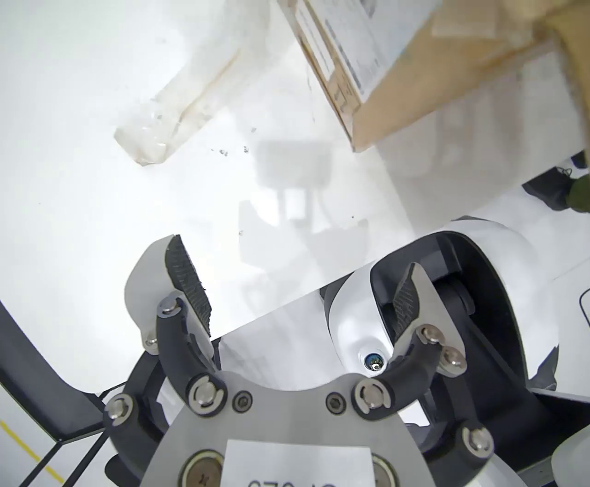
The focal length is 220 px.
Is the spot at pixel column 473, row 441 less than 3.4 cm away from where the picture was taken?
no
Judging from the image, how far is the spot at pixel column 473, row 441 from the white label at column 353, row 49 (centimeters)?
17.2 cm
the depth at the white label at column 353, row 49 (centimeters)?
11.2 cm
